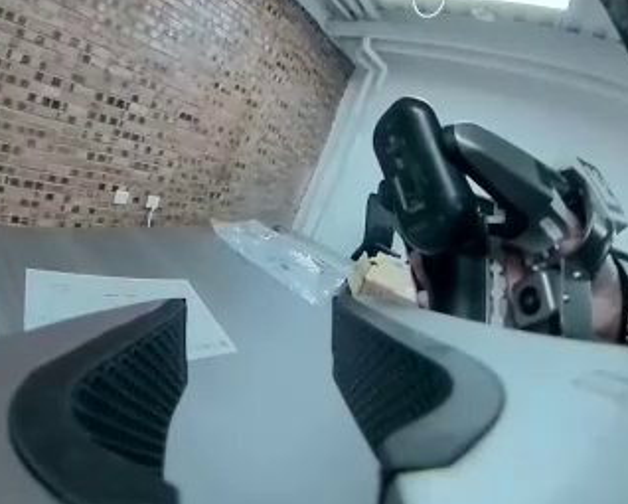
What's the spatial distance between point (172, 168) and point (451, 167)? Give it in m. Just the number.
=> 2.139
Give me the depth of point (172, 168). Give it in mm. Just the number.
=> 1927
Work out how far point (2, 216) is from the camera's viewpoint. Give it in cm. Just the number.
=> 114.3
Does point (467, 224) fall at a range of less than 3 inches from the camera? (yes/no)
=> no
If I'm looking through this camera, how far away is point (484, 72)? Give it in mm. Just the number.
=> 2542
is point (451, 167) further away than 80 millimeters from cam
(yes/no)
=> yes
